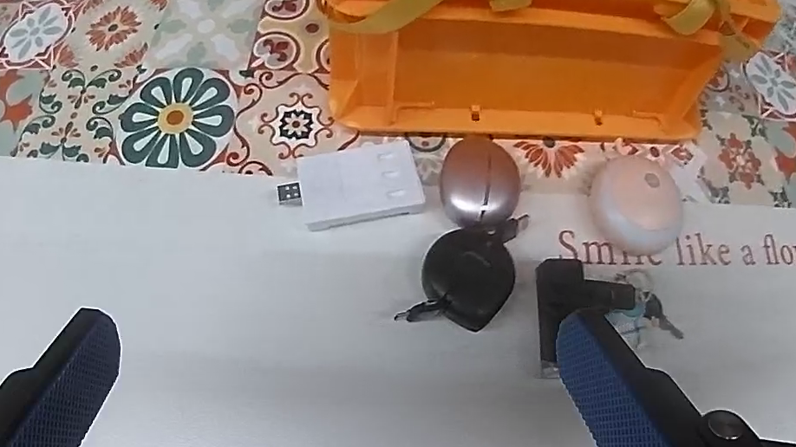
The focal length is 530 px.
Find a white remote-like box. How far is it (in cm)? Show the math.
Position in the image: (362, 185)
Edges: (300, 195), (418, 173)
Size in the image = √((418 − 300)² + (195 − 173)²) = 120 px
Physical size ≈ 7.7 cm
Distance = focal length × physical size ÷ size in the image = 530 × 7.7 ÷ 120 = 34.0 cm
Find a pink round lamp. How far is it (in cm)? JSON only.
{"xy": [637, 207], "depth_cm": 30.3}
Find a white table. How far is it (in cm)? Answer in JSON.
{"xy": [258, 441], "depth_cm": 26.7}
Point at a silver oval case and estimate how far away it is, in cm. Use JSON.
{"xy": [479, 181], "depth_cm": 32.0}
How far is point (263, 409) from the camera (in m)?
0.28
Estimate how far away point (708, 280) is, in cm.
30.5
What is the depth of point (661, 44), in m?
0.29
